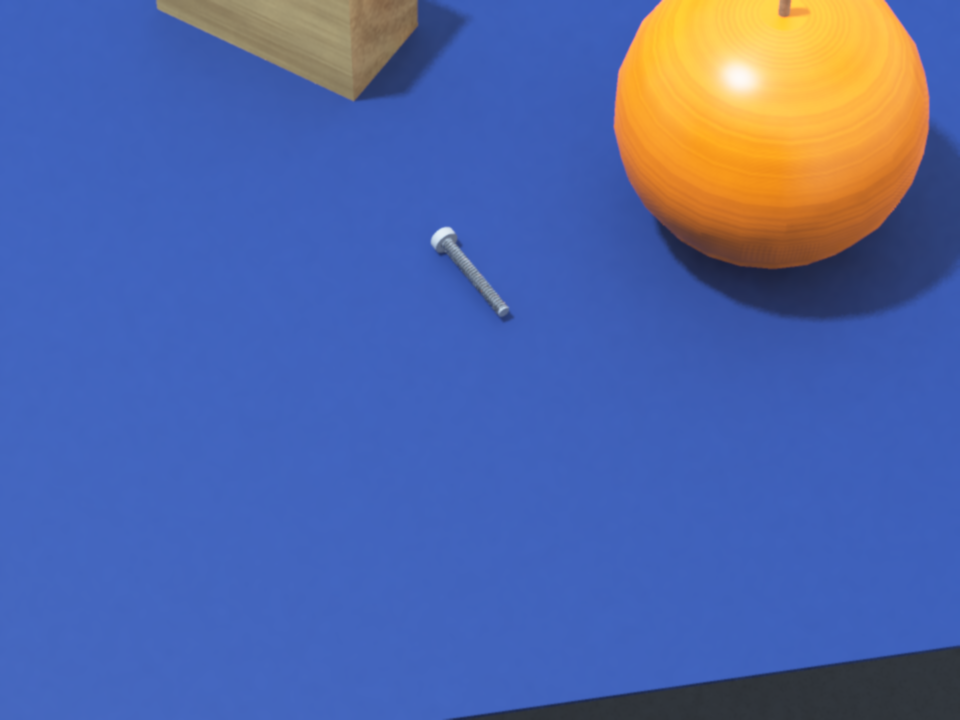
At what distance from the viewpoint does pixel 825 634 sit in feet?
1.887

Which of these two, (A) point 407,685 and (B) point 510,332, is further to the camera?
(B) point 510,332

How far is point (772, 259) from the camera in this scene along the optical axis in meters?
0.606

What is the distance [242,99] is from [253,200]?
30mm

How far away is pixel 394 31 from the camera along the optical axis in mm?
662

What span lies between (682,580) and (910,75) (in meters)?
0.117

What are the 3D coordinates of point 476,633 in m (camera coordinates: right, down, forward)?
(-0.001, 0.055, 0.575)

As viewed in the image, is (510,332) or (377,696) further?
(510,332)

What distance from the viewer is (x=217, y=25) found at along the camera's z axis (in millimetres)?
667

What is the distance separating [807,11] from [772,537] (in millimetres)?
109

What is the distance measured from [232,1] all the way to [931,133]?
164mm

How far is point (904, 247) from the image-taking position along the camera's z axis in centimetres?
63.4

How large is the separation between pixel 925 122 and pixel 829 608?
107 millimetres

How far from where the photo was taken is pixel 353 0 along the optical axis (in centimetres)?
63.4

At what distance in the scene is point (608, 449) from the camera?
602 mm

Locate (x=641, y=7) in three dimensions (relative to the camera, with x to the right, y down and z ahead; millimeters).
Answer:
(38, -84, 677)

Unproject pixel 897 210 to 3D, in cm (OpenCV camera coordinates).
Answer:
(9.4, -3.4, 64.0)

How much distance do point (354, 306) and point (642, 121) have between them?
0.077m

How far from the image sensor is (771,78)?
0.584m

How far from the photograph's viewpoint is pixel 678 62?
592mm
